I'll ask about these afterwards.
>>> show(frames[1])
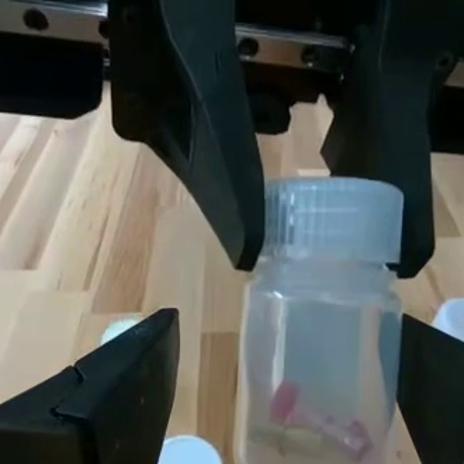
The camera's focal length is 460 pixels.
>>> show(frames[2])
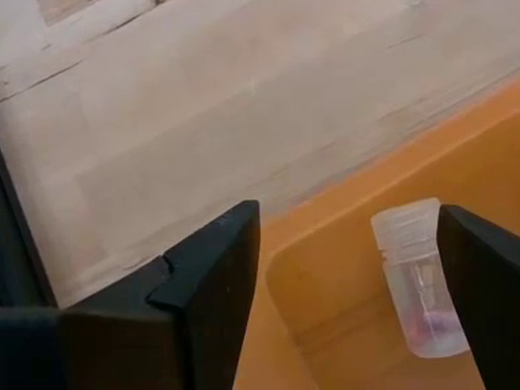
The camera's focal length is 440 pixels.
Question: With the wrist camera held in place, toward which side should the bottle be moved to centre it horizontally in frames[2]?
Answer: left

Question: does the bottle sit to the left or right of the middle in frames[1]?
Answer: right

